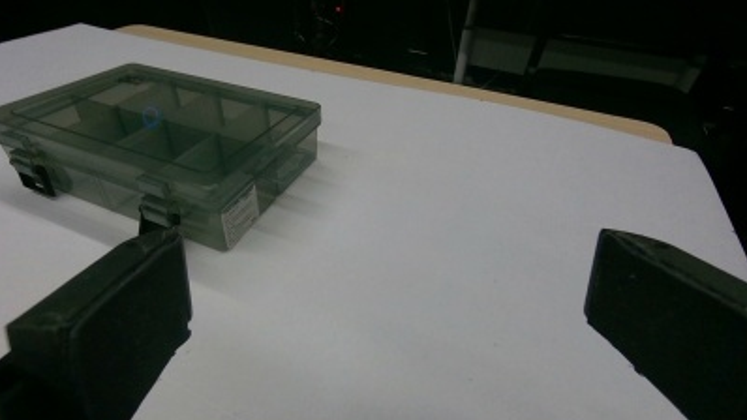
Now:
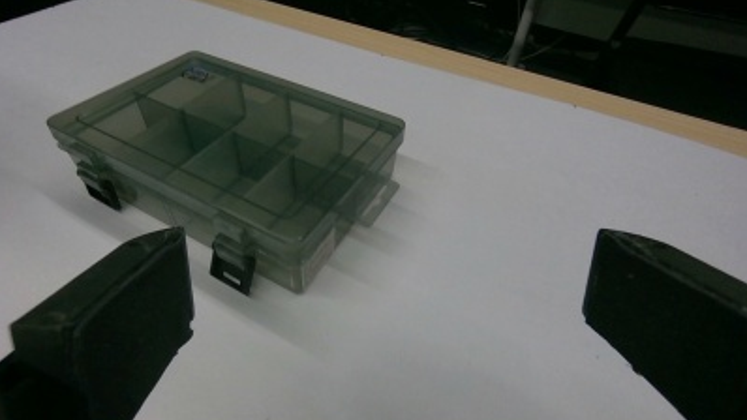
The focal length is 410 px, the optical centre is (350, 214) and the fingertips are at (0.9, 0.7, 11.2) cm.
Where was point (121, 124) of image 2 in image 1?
[57, 119]
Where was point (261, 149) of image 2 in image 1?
[190, 132]
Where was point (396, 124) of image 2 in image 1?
[312, 108]
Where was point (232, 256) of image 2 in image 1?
[158, 216]
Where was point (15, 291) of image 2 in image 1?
out of view
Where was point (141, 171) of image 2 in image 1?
[71, 146]
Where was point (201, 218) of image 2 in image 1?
[128, 187]
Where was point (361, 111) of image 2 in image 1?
[281, 100]
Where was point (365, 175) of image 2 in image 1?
[284, 146]
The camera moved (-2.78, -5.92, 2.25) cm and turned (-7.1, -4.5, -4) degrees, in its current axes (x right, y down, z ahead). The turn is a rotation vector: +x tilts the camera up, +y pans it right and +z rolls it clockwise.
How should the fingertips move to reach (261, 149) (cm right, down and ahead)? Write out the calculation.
In image 1: (190, 132)
Lens distortion: small
With the camera's turn undone = (190, 132) rotated by (7.1, 4.5, 4) degrees = (229, 70)
Disparity in y = 70 − 149 = -79 px
Pixels from centre = 70 − 214 = -144 px
Depth = (focal length × move down − pixels from centre × move ahead) / disparity = (410 × (-5.92) − (-144) × 2.25) / (-79) = (-2427.2 − (-324)) / (-79) = -2103.2 / (-79) = 26.6 cm
Right of the camera = (x − centre x) × depth / focal length = (261 − 350) × 26.6 / 410 = -5.8 cm
Down from the camera = (y − centre y) × depth / focal length = (149 − 214) × 26.6 / 410 = -4.2 cm
Offset = (right, down, depth) − fingertips = (-5.8, -4.2, 26.6) − (0.9, 0.7, 11.2) = (-6.7, -4.9, 15.4) cm
Between the fingers? no
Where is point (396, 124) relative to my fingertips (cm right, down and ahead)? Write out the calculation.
In image 1: (312, 108)
Lens distortion: small
With the camera's turn undone = (312, 108) rotated by (7.1, 4.5, 4) degrees = (353, 51)
Disparity in y = 51 − 124 = -73 px
Pixels from centre = 51 − 214 = -163 px
Depth = (focal length × move down − pixels from centre × move ahead) / disparity = (410 × (-5.92) − (-163) × 2.25) / (-73) = (-2427.2 − (-366.75)) / (-73) = -2060.45 / (-73) = 28.2 cm
Right of the camera = (x − centre x) × depth / focal length = (396 − 350) × 28.2 / 410 = 3.2 cm
Down from the camera = (y − centre y) × depth / focal length = (124 − 214) × 28.2 / 410 = -6.2 cm
Offset = (right, down, depth) − fingertips = (3.2, -6.2, 28.2) − (0.9, 0.7, 11.2) = (2.3, -6.9, 17.0) cm
Between the fingers? no
